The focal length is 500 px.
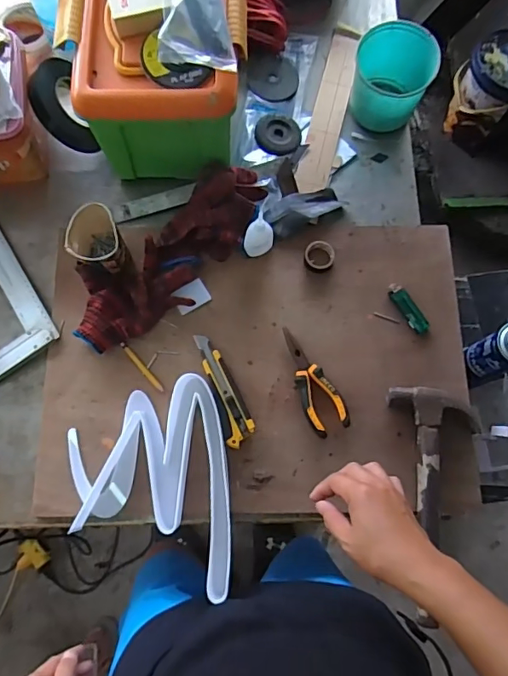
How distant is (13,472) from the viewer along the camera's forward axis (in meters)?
0.685

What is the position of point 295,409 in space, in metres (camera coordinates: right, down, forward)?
(0.058, 0.100, 0.689)

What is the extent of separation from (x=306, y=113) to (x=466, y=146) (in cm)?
88.2

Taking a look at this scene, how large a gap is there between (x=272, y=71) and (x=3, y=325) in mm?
607

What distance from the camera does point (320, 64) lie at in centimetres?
85.1

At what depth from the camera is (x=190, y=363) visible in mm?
698

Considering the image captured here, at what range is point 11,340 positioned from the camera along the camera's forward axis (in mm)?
725

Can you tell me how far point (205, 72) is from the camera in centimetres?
62.7

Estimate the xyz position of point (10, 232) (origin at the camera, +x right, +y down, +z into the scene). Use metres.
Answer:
(-0.376, -0.163, 0.766)

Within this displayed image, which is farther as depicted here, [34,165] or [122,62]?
[34,165]

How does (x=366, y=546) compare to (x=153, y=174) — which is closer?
(x=366, y=546)

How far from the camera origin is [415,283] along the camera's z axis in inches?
28.78

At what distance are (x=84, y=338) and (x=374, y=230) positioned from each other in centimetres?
45.6

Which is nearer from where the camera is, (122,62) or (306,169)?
(122,62)

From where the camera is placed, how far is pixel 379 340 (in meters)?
0.715

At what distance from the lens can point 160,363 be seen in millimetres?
703

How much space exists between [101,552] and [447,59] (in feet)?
5.980

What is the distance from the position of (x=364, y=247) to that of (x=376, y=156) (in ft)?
0.578

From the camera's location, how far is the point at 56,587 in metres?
1.286

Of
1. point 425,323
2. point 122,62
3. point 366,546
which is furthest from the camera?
point 425,323

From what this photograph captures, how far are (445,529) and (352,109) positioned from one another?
3.666ft

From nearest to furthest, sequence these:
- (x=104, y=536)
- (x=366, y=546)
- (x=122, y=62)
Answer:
(x=366, y=546)
(x=122, y=62)
(x=104, y=536)

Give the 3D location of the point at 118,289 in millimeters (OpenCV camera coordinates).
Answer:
(-196, -70, 719)
